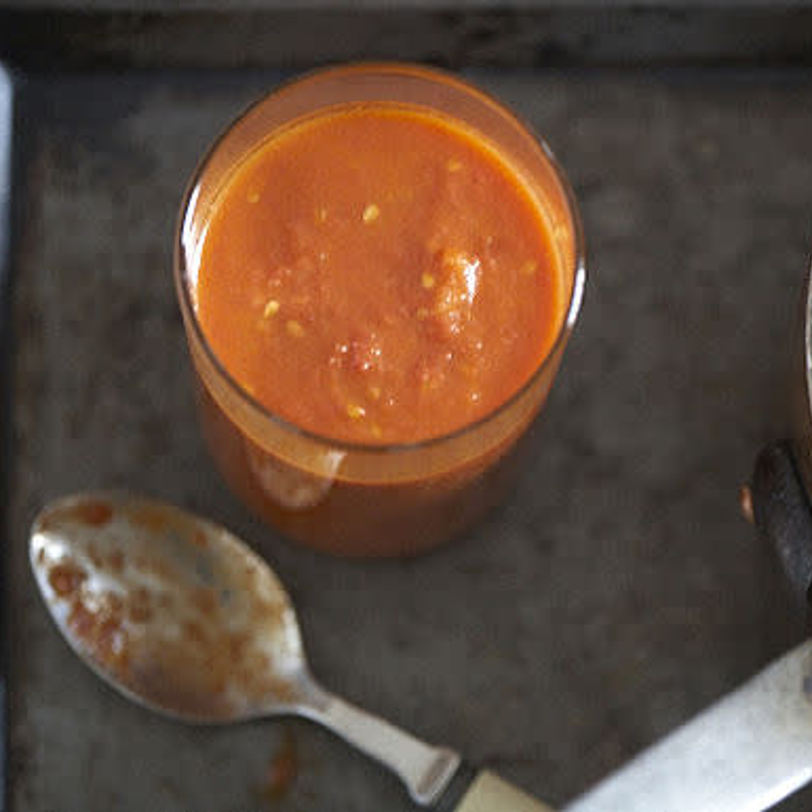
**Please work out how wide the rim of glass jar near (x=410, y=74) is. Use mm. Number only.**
74

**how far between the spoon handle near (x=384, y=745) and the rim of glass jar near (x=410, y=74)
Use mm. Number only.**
134

